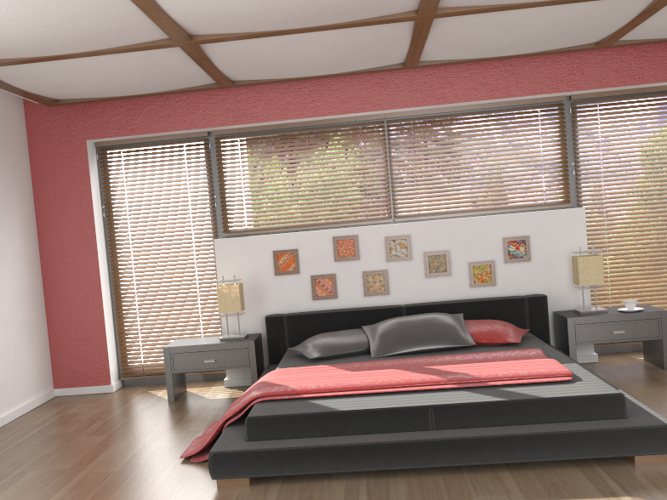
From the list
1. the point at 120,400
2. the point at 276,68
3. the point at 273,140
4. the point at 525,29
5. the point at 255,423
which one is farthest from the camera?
the point at 273,140

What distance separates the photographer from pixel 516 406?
3678mm

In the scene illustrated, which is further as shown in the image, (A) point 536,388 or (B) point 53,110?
(B) point 53,110

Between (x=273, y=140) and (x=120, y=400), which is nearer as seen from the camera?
(x=120, y=400)

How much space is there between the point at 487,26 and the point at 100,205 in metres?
3.49

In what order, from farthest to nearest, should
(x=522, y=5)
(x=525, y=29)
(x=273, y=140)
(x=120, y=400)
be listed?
(x=273, y=140), (x=120, y=400), (x=525, y=29), (x=522, y=5)

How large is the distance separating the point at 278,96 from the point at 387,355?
2.31 meters

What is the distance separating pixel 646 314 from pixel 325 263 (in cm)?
237

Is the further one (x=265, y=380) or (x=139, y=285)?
(x=139, y=285)

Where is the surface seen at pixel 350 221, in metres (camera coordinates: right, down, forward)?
(0.13, -0.23, 6.24)

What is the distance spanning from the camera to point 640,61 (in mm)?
5950

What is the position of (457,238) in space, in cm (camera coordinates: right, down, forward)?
(96, -9, 595)

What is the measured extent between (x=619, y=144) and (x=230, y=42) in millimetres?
3329

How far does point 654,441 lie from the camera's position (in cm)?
350

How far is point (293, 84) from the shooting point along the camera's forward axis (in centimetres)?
606

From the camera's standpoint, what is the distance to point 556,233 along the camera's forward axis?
19.4 feet

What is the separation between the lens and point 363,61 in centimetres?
528

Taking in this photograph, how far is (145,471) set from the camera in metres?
3.97

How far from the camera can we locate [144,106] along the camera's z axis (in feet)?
20.0

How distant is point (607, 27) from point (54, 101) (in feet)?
13.2

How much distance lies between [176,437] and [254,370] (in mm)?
1088

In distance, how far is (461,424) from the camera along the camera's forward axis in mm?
3692

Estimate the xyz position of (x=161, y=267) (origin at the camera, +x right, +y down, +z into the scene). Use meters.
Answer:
(-1.47, 0.15, 6.39)
